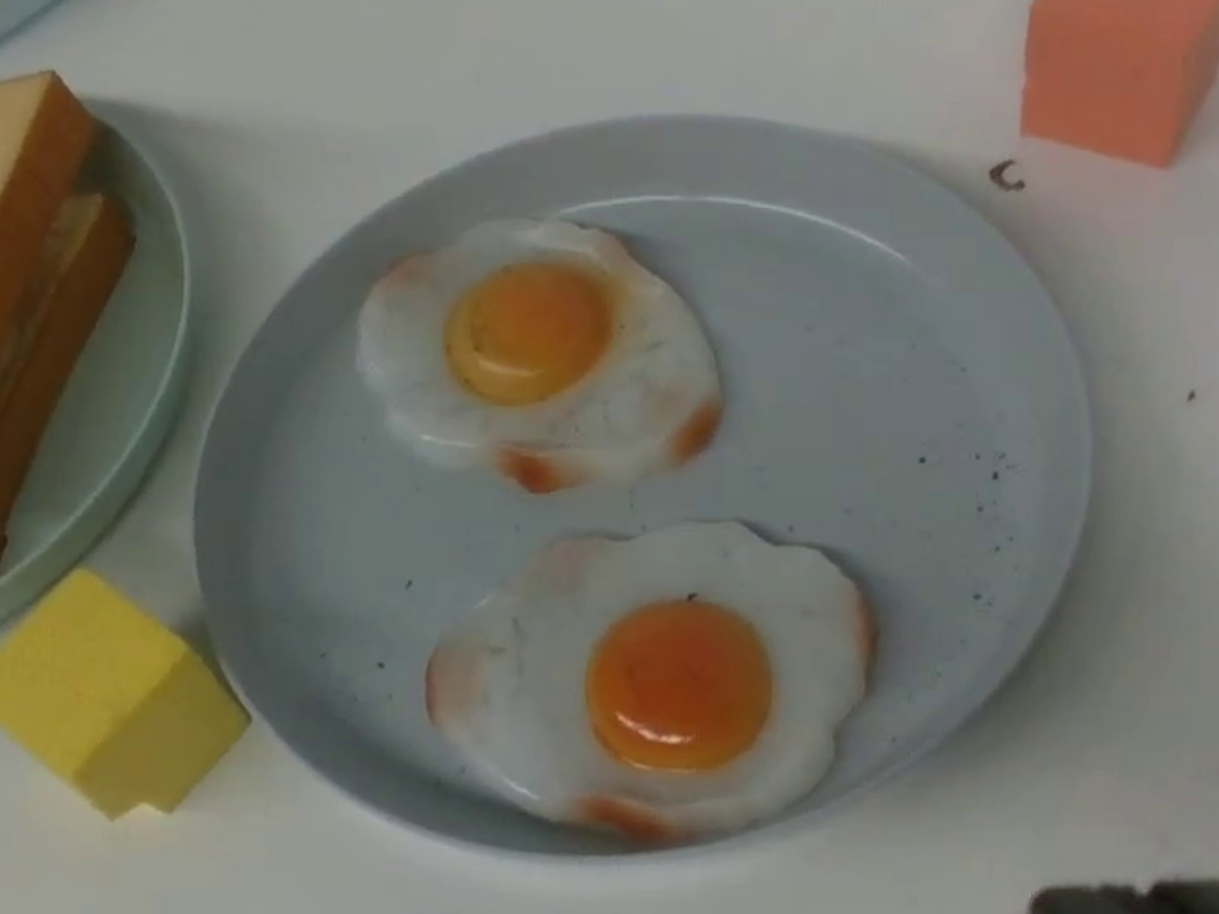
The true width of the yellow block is five centimetres.
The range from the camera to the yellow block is thirty-one centimetres.
